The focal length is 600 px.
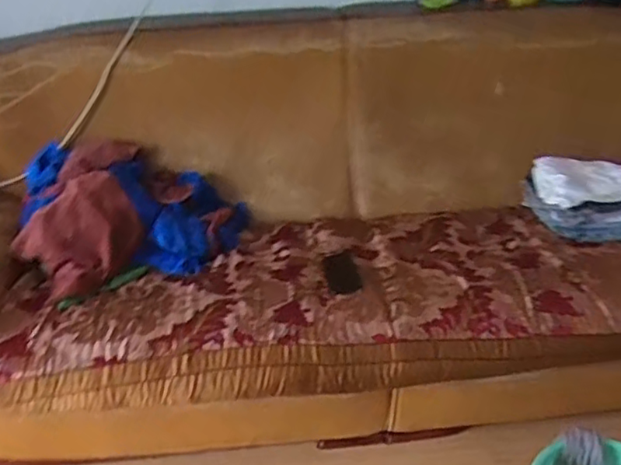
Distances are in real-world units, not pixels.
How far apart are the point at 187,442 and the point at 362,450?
1.395 ft

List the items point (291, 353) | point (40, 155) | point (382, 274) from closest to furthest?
1. point (291, 353)
2. point (382, 274)
3. point (40, 155)

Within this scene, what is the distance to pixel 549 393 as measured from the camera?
4.546 ft

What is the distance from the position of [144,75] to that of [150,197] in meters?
0.387

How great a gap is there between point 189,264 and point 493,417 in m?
0.840

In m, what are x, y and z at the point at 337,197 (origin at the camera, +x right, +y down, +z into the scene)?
(0.082, -0.104, 1.791)

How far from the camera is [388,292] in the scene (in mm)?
1412

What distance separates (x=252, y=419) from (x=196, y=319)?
30.8 centimetres

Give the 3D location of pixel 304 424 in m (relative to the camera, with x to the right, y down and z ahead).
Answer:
(-0.015, 0.472, 1.468)

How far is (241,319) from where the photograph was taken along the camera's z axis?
1.306 meters

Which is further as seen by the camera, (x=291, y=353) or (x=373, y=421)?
(x=373, y=421)

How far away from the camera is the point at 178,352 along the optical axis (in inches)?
49.70

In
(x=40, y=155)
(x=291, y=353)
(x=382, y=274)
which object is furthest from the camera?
(x=40, y=155)

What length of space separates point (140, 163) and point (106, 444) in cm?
70.7

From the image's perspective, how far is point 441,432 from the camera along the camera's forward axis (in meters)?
1.471

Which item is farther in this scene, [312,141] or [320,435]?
[312,141]

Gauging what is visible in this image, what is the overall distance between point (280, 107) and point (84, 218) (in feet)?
2.066

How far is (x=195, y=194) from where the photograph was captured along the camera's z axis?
157.5cm

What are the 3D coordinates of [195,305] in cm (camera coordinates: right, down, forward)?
(-26.7, 16.8, 138.1)

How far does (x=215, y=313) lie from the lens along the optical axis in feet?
4.378

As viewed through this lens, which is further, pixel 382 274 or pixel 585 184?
pixel 585 184

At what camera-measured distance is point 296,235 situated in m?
1.618

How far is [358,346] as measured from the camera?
1251 mm
